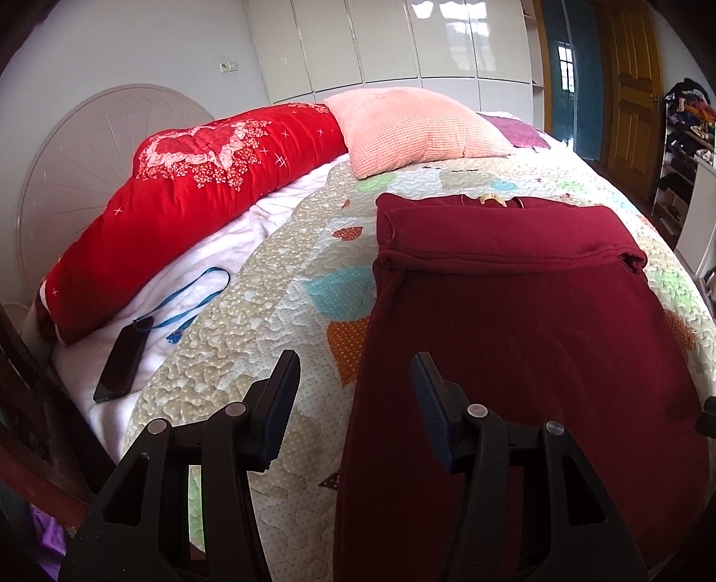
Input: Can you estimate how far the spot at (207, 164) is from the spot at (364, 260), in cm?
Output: About 36.7 centimeters
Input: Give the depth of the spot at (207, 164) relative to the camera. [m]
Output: About 0.431 meters
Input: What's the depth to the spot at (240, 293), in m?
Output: About 0.323 meters
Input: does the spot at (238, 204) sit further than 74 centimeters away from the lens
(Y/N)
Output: N
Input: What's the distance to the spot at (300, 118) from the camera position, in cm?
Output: About 61.1 centimeters
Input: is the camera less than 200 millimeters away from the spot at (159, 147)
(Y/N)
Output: N
